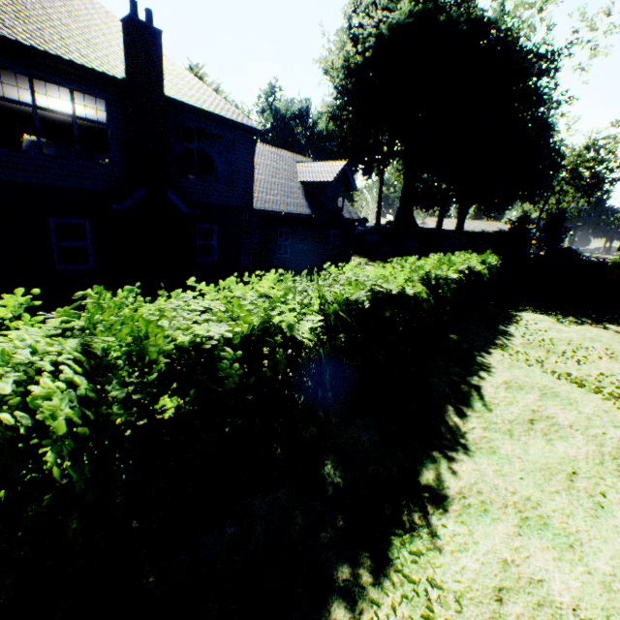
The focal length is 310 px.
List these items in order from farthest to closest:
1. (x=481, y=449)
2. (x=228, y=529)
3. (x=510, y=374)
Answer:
(x=510, y=374) > (x=481, y=449) > (x=228, y=529)

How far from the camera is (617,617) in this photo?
3074 mm

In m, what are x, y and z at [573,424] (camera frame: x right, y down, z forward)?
(5.27, 2.30, 6.21)

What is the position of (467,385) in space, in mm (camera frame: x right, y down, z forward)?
(3640, 1736, 7168)

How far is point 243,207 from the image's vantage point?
49.2 ft

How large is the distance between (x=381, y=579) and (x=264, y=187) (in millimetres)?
17262

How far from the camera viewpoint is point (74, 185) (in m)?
9.78

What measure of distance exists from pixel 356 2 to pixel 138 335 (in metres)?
58.3

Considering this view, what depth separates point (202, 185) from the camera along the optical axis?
43.0ft

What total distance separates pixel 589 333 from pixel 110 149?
739 inches

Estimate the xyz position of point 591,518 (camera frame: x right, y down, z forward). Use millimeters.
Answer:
(3897, 2891, 4293)

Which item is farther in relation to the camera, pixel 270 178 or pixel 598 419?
pixel 270 178

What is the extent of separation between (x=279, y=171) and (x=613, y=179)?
6655 cm

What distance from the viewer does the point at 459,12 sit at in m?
30.0

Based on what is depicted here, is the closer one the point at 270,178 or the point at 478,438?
the point at 478,438

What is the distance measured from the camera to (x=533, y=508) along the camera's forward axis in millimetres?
4355

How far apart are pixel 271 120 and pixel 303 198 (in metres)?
55.7

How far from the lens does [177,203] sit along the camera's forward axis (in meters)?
11.8

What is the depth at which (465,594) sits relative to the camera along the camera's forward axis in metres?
3.27

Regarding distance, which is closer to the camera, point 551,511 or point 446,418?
point 551,511

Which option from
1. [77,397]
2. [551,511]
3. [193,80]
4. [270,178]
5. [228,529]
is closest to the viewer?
[77,397]

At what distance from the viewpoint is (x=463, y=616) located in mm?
3100

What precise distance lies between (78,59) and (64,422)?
1187 cm
